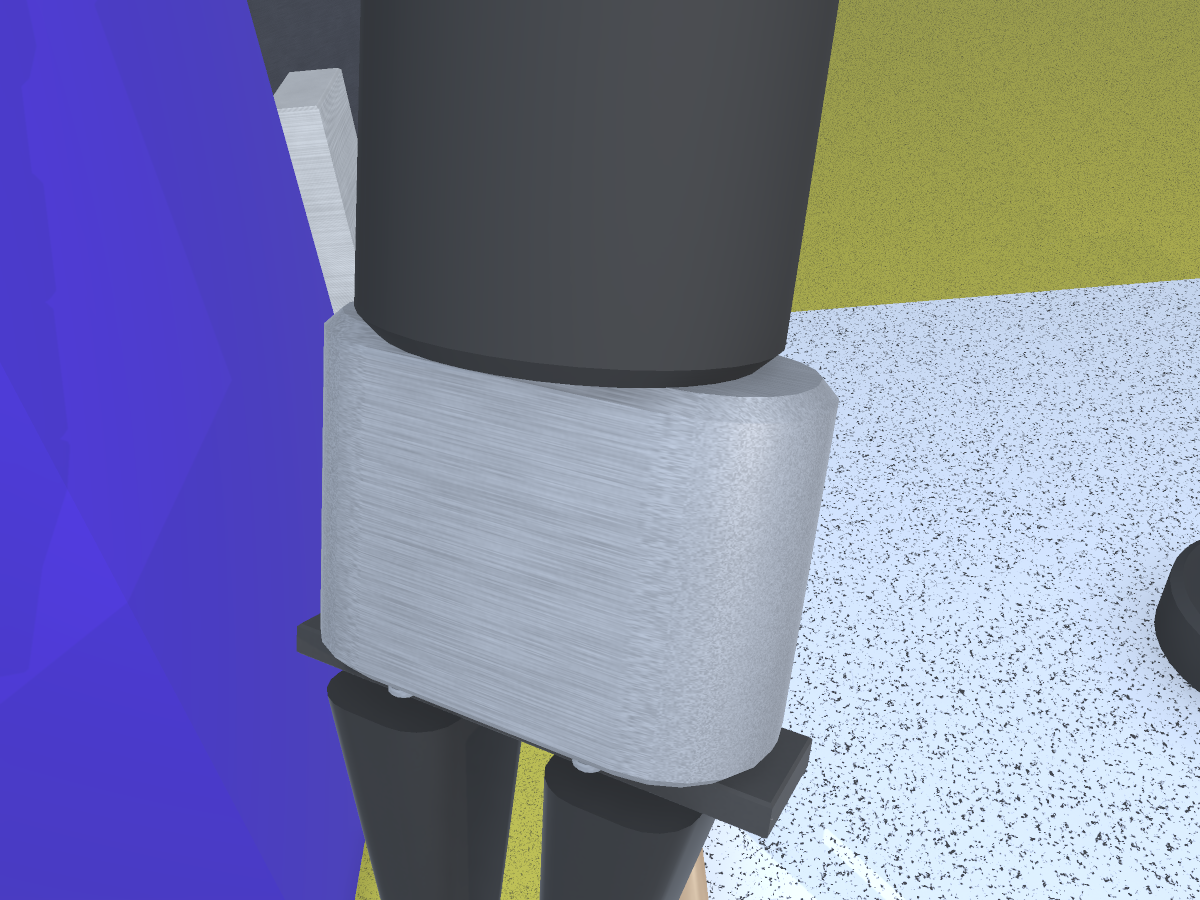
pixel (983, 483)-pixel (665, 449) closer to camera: pixel (665, 449)
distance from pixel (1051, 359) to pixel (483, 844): 55.8 cm
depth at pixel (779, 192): 12.5 cm
